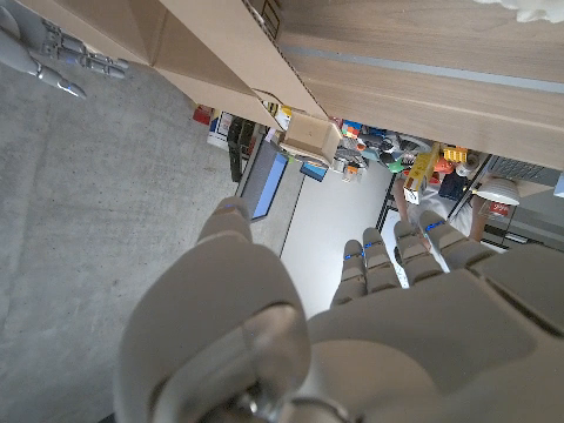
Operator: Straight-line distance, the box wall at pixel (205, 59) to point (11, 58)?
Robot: 29.0 cm
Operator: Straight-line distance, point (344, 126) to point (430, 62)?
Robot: 50.1 cm
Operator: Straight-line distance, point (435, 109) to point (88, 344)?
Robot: 148.6 cm
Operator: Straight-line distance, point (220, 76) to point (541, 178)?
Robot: 87.4 cm
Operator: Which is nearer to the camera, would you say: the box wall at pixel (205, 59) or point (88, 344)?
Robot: The box wall at pixel (205, 59)
